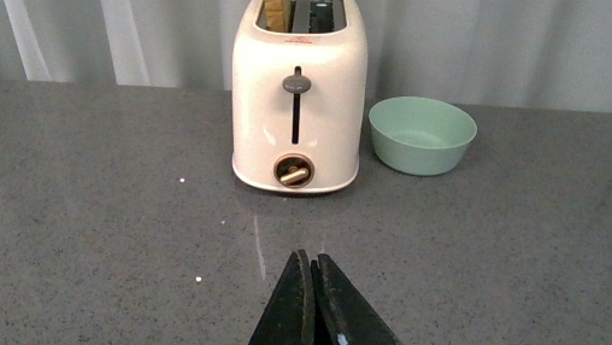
<question>Depth of the cream toaster from the viewer in centimetres?</question>
<answer>42.0</answer>
<question>How wide must the gripper open to fit around the green bowl in centimetres?</question>
<answer>11.3</answer>
<question>How far off is the green bowl from whoever took this picture in centimetres?</question>
<answer>60.4</answer>
